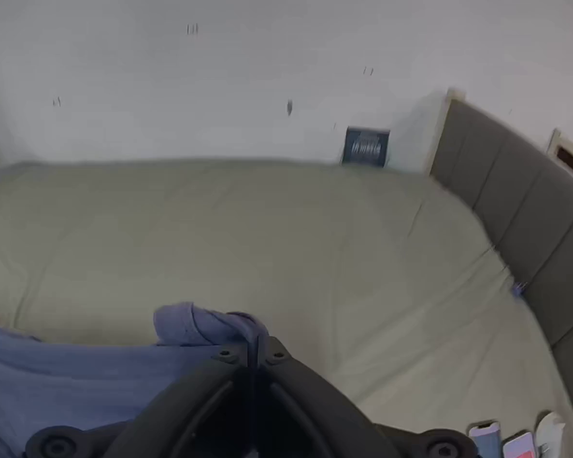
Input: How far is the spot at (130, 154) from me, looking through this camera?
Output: about 976 millimetres
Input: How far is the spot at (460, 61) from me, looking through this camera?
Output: about 793 millimetres
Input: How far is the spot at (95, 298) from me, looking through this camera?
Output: about 441 millimetres
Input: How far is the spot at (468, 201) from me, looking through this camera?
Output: about 749 millimetres
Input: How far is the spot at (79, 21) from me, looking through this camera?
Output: about 609 millimetres
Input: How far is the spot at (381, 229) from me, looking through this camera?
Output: about 676 millimetres
